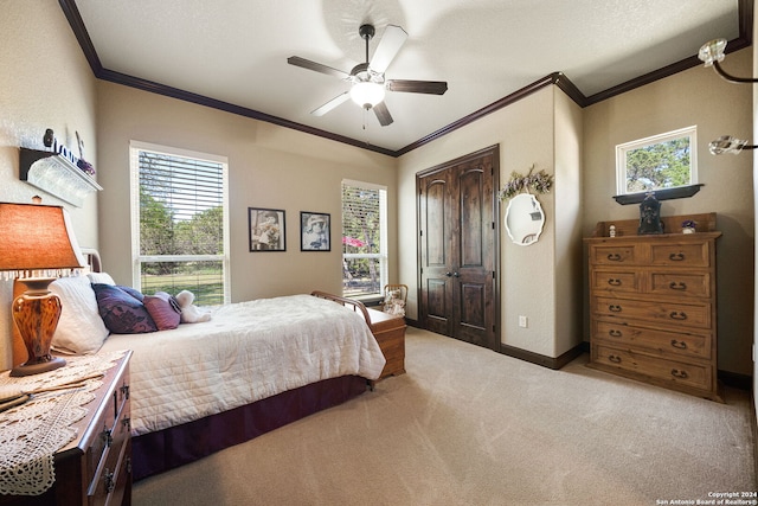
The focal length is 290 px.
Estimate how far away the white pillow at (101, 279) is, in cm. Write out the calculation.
Endpoints: (87, 277), (113, 279)
Actual size ≈ 18.4 cm
Apparent size = sqrt((113 - 87)^2 + (279 - 277)^2) = 26 px
Distance from the camera = focal length * actual size / apparent size = 290 * 18.4 / 26 = 205.2 cm
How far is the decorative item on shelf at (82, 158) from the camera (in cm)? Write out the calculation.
Endpoints: (75, 131), (93, 175)
Actual size ≈ 34.1 cm
Apparent size = sqrt((93 - 75)^2 + (175 - 131)^2) = 48 px
Distance from the camera = focal length * actual size / apparent size = 290 * 34.1 / 48 = 206.0 cm
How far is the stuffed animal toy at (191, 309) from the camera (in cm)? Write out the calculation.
Endpoints: (175, 295), (210, 319)
Actual size ≈ 31.7 cm
Apparent size = sqrt((210 - 175)^2 + (319 - 295)^2) = 42 px
Distance from the camera = focal length * actual size / apparent size = 290 * 31.7 / 42 = 218.9 cm
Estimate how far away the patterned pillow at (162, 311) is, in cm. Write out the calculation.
Endpoints: (155, 293), (174, 329)
Actual size ≈ 27.2 cm
Apparent size = sqrt((174 - 155)^2 + (329 - 293)^2) = 41 px
Distance from the camera = focal length * actual size / apparent size = 290 * 27.2 / 41 = 192.4 cm
